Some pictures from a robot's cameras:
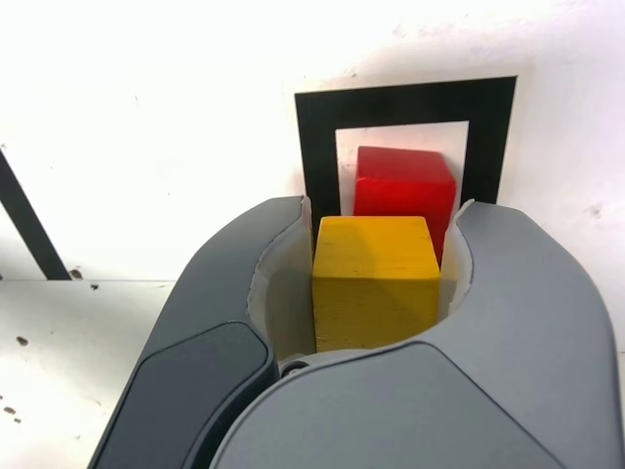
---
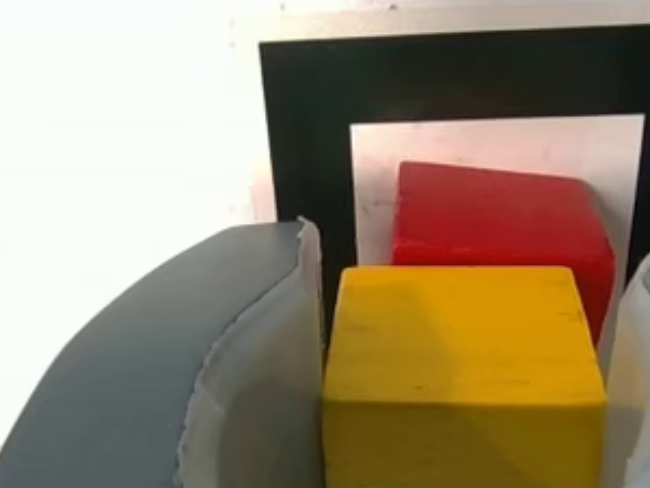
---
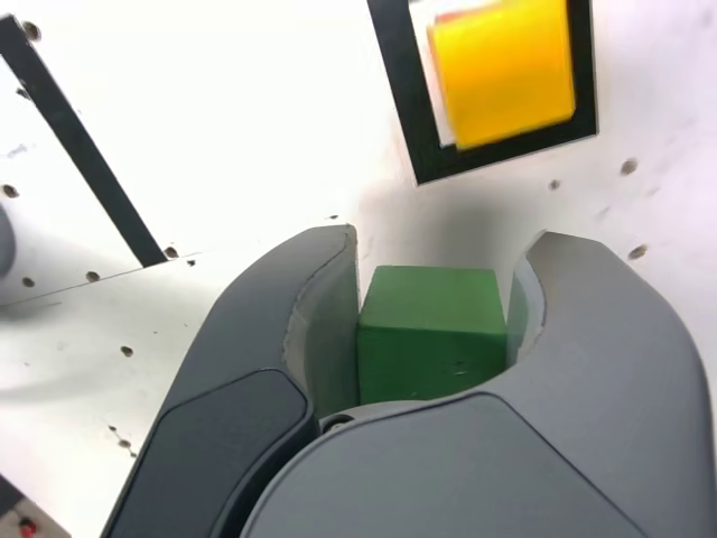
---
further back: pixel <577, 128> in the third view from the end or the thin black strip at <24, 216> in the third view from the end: thin black strip at <24, 216> in the third view from the end
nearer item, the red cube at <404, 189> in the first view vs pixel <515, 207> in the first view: red cube at <404, 189> in the first view
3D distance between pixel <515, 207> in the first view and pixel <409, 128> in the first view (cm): 7.0
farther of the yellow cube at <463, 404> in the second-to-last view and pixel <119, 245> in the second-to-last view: pixel <119, 245> in the second-to-last view
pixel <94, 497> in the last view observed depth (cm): 44.3
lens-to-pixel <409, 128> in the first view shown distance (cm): 17.9
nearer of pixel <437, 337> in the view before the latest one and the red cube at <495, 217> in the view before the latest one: pixel <437, 337> in the view before the latest one
